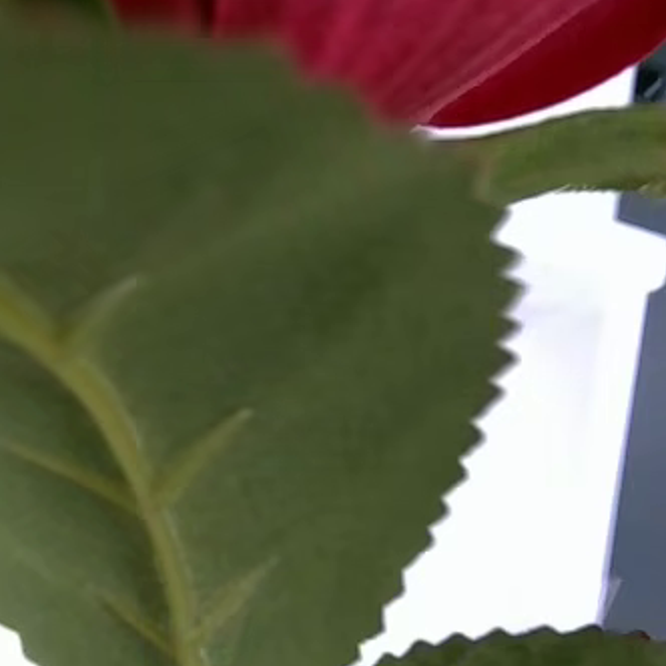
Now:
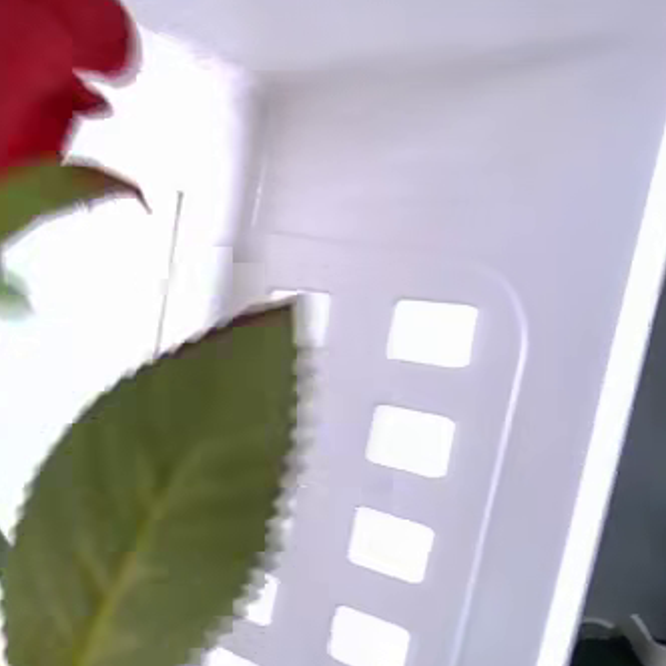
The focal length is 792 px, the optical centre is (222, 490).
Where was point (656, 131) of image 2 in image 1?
[600, 366]
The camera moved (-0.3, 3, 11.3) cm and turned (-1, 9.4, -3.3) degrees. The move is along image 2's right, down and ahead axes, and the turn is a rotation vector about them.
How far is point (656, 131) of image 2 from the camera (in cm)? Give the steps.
In image 1: (600, 366)
Lens distortion: too large to triangulate
Depth by eye ~ 14.7 cm
